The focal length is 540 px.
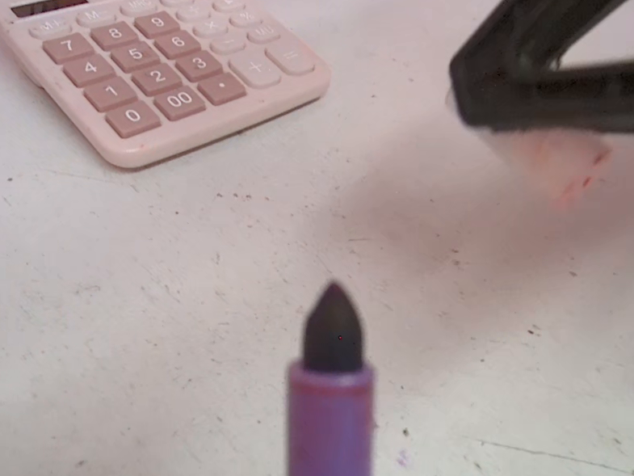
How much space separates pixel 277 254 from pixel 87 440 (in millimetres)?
86

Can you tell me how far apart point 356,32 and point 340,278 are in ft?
0.646

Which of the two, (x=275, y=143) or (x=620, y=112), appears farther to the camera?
(x=275, y=143)

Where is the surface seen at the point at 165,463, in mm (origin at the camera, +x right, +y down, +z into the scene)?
(-40, 55, 136)

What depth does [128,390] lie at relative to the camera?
15.1 centimetres

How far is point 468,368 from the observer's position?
0.167 m

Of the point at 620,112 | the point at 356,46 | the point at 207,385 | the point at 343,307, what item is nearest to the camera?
the point at 343,307

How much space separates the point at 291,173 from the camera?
0.765 ft

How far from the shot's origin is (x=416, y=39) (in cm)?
34.2

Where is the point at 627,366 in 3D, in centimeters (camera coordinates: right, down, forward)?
(10.2, 4.0, 17.3)

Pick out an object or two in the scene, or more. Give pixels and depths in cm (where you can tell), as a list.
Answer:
- pink calculator (144, 31): 26.3 cm
- pale pen cap (551, 159)

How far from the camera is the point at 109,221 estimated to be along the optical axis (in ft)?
0.662

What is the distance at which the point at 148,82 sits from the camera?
0.239 metres

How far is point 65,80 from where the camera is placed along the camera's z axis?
0.233 meters

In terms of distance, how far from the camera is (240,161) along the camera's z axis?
236 millimetres

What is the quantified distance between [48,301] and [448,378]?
128 millimetres

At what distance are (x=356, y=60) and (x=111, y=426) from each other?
235 mm

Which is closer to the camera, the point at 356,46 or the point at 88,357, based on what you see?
the point at 88,357
